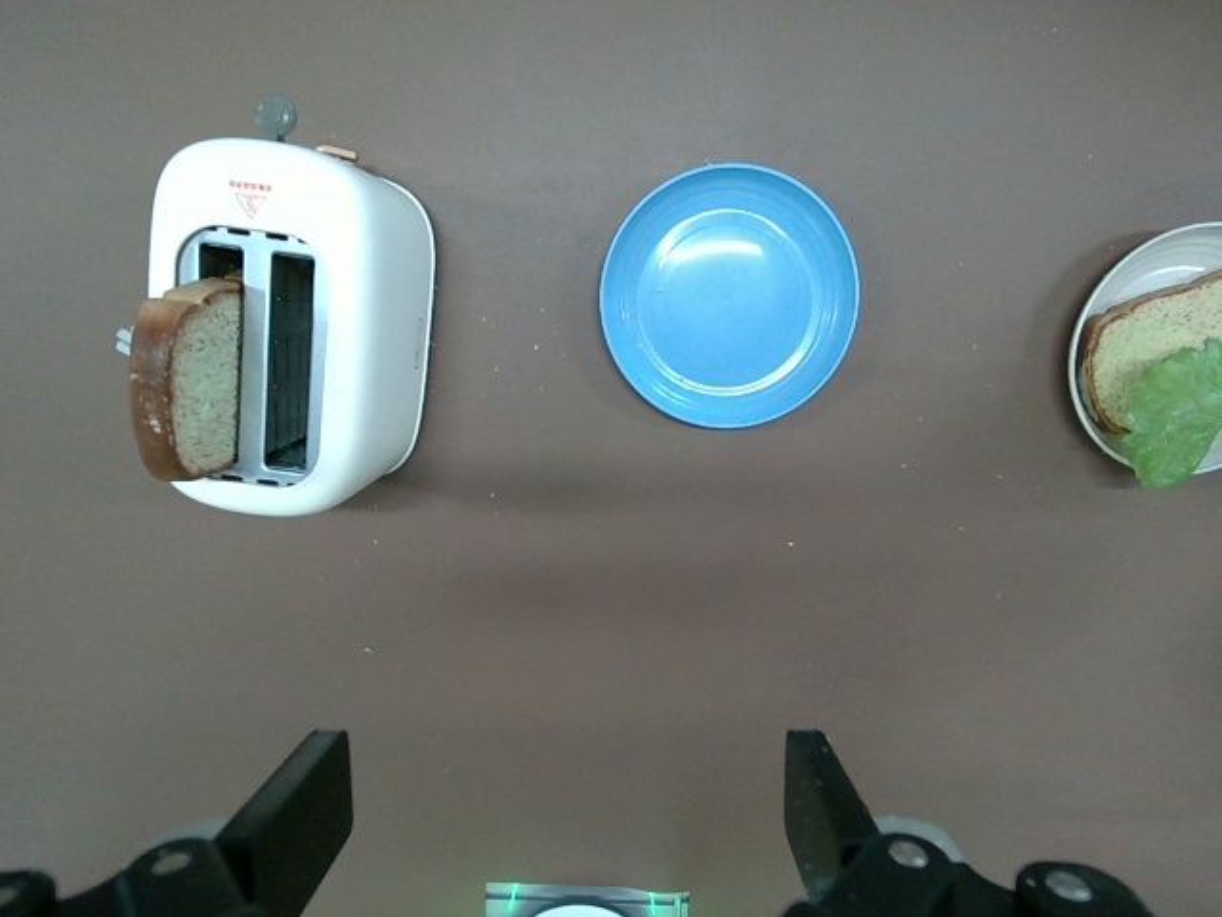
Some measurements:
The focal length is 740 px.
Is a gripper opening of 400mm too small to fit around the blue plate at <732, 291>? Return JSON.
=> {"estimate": false}
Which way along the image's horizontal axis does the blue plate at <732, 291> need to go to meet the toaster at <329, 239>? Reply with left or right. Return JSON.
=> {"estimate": "left"}
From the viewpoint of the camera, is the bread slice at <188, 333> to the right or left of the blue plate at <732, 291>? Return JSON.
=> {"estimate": "left"}
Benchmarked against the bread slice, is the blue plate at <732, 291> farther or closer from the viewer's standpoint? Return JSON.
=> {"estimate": "farther"}
